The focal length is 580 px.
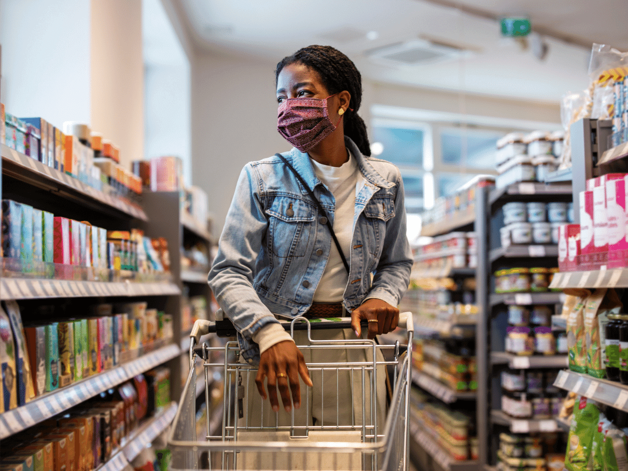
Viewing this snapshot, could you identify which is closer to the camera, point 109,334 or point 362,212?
point 362,212

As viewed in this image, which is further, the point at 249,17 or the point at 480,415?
the point at 249,17

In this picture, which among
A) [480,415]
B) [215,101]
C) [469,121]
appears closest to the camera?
[480,415]

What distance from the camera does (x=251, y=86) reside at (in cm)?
850

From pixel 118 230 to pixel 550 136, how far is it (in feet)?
9.14

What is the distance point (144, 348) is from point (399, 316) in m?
2.04

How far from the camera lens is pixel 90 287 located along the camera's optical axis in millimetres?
2363

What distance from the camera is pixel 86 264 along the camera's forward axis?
8.12 feet

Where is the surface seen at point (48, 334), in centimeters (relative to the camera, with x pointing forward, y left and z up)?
(203, 92, -34)

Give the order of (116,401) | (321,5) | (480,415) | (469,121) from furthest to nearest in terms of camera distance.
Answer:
(469,121)
(321,5)
(480,415)
(116,401)

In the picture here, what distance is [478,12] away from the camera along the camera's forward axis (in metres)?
6.88

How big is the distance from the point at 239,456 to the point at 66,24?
9.96 feet

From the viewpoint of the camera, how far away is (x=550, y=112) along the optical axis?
10.6 metres

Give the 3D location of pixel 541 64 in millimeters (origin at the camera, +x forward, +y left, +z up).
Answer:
(8578, -3346, 2508)

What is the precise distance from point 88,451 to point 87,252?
81 centimetres

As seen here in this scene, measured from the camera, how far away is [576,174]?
245cm

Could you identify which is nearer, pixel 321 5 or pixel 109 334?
pixel 109 334

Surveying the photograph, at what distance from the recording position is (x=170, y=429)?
108 cm

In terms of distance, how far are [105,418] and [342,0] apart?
18.1ft

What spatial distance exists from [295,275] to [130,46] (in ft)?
11.7

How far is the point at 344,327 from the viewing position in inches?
60.9

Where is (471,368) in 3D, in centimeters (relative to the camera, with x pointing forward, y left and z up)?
(425, -115, -97)

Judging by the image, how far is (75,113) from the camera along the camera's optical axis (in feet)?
11.6
